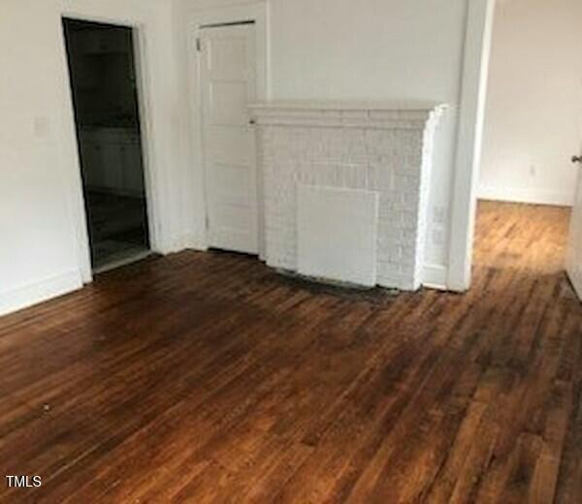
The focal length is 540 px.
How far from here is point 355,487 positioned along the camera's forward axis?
2.05m

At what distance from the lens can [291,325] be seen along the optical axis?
3496 millimetres

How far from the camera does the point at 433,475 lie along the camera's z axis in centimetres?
212

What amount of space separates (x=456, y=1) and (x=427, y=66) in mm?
436

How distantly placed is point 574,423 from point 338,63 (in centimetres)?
290

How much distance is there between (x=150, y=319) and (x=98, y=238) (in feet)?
7.10

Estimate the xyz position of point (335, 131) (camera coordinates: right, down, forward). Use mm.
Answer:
(325, -890, 3977)

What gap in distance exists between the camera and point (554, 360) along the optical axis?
3.01 m

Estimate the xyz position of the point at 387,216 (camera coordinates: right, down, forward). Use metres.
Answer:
(0.71, -0.26, 3.95)

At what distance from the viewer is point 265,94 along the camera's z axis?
14.6 ft

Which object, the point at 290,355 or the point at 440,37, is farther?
the point at 440,37

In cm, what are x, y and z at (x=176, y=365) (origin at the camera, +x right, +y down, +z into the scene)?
(-64, 63, 299)

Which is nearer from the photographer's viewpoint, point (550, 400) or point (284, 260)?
point (550, 400)

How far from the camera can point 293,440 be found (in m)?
2.33

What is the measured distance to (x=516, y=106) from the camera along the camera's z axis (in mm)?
6742

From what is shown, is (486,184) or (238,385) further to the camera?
(486,184)

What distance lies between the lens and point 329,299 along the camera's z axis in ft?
12.8

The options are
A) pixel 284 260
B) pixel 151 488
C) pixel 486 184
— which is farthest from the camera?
pixel 486 184

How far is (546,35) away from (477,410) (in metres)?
5.49

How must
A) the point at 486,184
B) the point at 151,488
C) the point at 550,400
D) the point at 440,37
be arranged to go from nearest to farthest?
the point at 151,488 → the point at 550,400 → the point at 440,37 → the point at 486,184

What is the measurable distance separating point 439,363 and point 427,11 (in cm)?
238

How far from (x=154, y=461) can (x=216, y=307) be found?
5.48 ft

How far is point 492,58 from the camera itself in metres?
6.78
